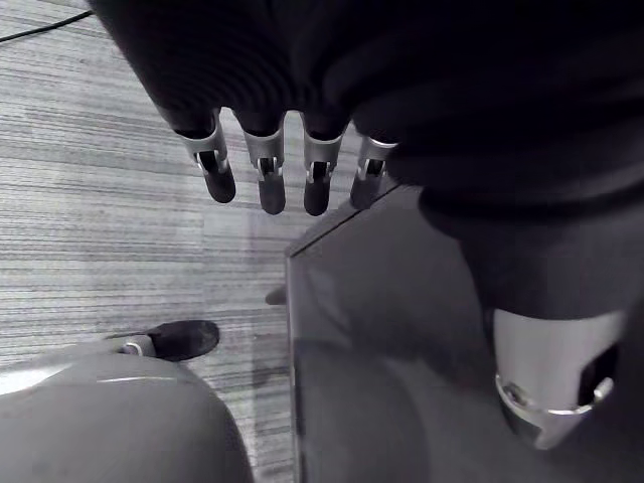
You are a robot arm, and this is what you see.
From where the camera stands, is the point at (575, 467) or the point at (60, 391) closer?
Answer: point at (575, 467)
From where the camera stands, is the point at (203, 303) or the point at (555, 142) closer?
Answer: point at (555, 142)
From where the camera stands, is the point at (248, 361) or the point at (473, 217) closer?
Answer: point at (473, 217)
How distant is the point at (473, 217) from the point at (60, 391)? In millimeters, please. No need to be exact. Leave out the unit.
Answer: 199
